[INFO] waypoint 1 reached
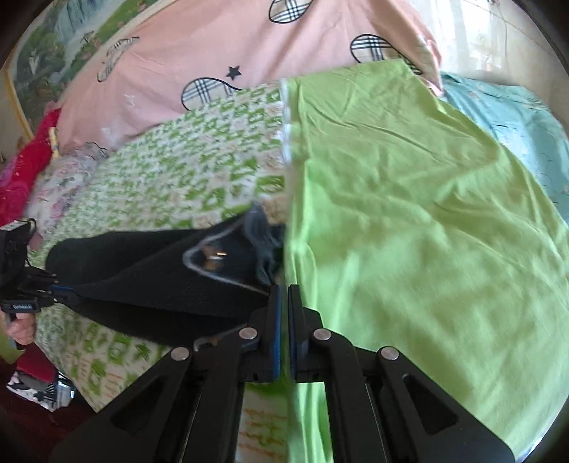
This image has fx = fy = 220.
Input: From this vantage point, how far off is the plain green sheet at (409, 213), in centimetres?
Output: 16.8cm
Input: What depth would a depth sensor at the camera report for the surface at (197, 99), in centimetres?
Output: 51.3cm
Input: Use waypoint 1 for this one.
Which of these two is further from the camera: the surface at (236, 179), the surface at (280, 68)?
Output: the surface at (280, 68)
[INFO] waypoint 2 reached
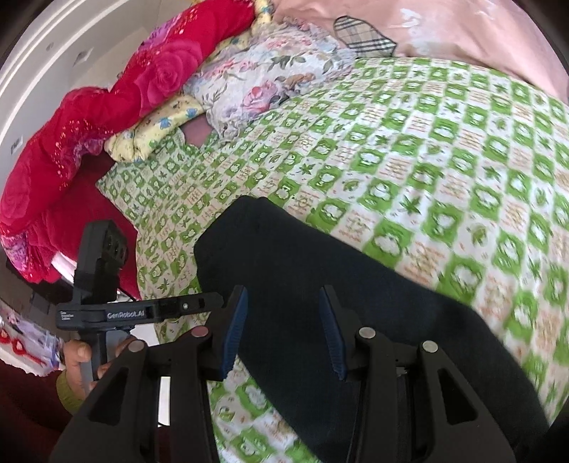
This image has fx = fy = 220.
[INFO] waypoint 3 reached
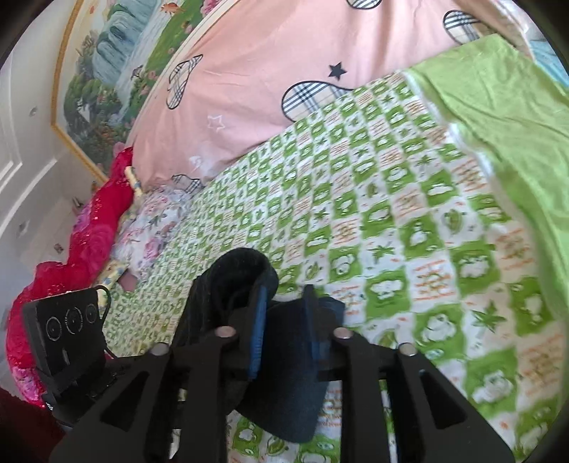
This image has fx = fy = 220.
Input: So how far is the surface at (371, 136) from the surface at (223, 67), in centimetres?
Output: 42.9cm
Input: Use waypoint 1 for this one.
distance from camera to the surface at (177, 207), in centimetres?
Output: 28.7cm
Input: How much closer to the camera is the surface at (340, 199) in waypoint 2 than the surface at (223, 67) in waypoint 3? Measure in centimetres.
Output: 19.0cm
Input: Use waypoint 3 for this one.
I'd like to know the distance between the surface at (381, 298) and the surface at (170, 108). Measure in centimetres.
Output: 74.2cm
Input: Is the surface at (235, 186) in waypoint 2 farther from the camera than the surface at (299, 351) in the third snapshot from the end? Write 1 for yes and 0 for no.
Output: 1
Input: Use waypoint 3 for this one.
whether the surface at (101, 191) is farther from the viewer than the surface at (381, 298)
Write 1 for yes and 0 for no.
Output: 1
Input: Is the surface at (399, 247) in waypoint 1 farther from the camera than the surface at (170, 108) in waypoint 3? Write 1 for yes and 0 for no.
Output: 0
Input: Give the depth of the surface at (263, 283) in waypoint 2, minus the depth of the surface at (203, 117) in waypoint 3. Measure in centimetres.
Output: -33.6cm
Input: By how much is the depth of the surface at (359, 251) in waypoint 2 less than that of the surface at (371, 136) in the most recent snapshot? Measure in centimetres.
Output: 14.0cm
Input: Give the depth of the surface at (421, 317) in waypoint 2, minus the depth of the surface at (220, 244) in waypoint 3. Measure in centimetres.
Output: -36.5cm
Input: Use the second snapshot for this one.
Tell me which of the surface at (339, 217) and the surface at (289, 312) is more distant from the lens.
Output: the surface at (339, 217)
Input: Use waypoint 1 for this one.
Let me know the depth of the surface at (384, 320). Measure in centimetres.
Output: 11.7cm
